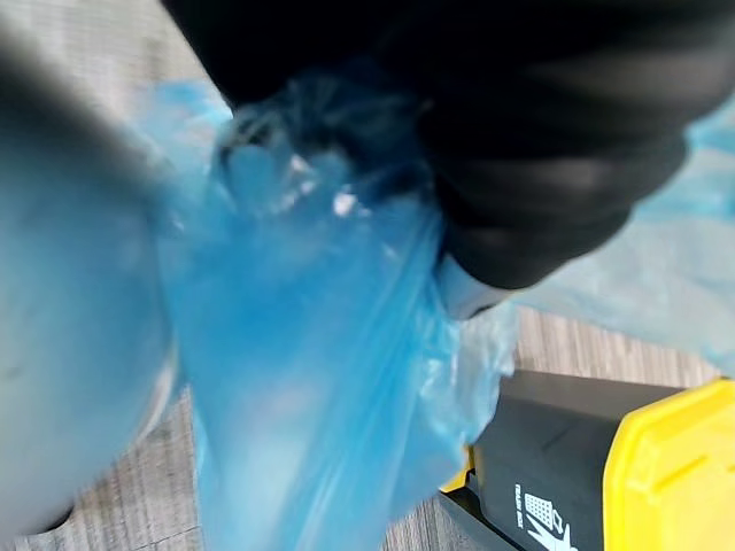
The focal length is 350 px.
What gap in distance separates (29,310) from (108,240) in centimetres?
2.4

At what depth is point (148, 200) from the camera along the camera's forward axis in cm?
7.8

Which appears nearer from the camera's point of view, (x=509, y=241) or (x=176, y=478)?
(x=509, y=241)

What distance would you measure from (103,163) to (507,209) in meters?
0.105

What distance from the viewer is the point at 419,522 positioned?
0.672 m

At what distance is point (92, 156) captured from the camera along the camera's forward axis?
0.091 m

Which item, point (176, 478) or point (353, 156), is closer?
point (353, 156)

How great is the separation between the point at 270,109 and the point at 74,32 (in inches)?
24.60

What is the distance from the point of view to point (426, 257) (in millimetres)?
76

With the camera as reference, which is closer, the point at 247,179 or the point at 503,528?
the point at 247,179

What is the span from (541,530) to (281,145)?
54.5cm

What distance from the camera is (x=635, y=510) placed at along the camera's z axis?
319mm

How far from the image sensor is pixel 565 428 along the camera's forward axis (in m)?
0.406

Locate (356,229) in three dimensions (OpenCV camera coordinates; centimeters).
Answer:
(-0.5, -1.3, 7.6)

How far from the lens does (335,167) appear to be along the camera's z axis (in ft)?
0.244

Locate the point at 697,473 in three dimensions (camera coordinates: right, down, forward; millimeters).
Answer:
(328, 193, 353)

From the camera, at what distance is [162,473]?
48.8cm
